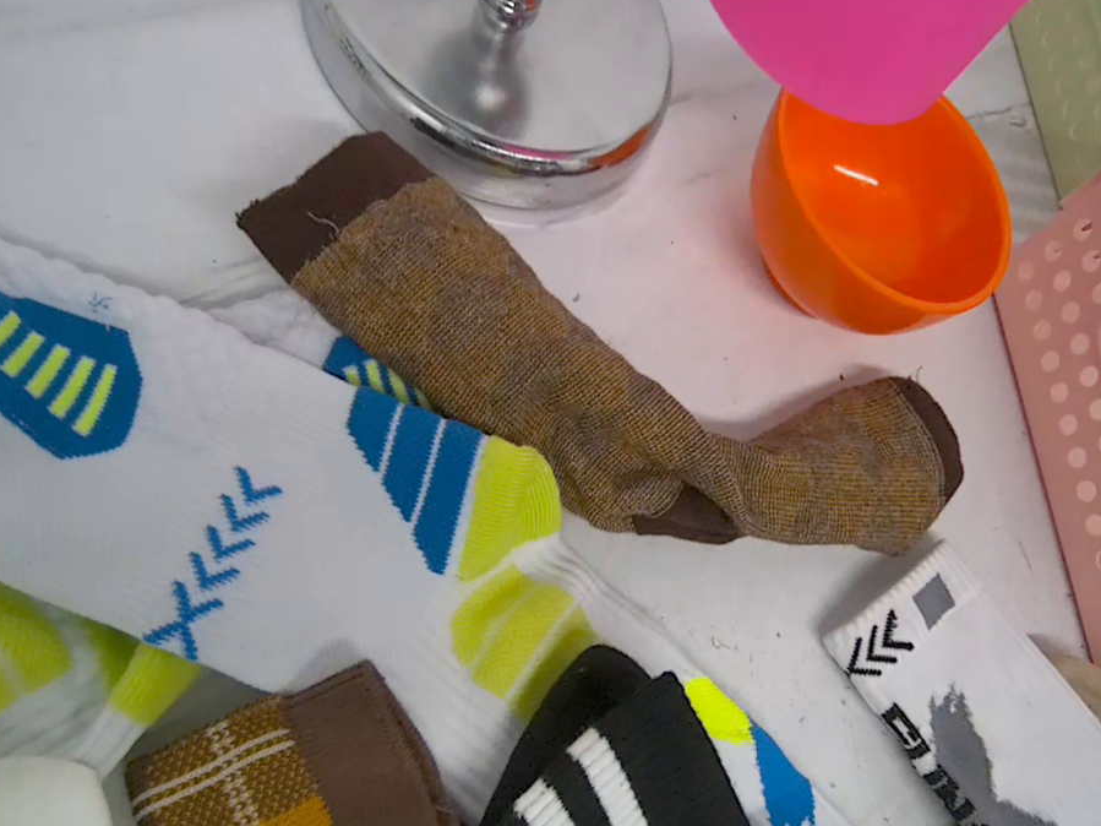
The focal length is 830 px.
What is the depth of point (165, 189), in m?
0.265
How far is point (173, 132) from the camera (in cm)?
27.2
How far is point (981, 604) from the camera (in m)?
0.331
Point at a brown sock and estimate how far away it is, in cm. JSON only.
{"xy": [366, 233], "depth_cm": 24.5}
